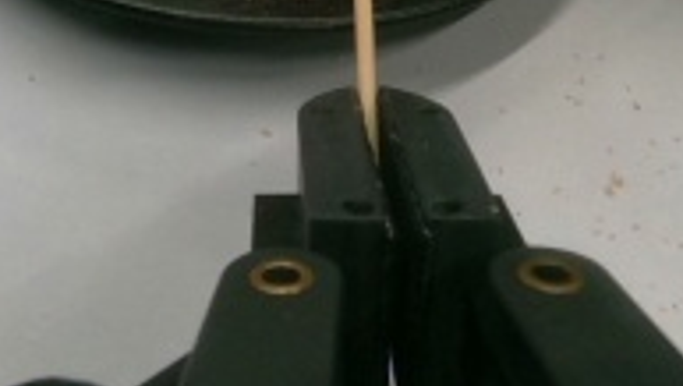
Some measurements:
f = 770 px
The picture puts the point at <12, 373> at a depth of 5.5in.
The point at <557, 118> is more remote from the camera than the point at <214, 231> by 1.4in.
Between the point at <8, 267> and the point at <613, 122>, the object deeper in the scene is the point at <613, 122>.
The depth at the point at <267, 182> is 6.9in.
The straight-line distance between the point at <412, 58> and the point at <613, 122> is 2.1in.
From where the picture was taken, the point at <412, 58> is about 8.2in away.
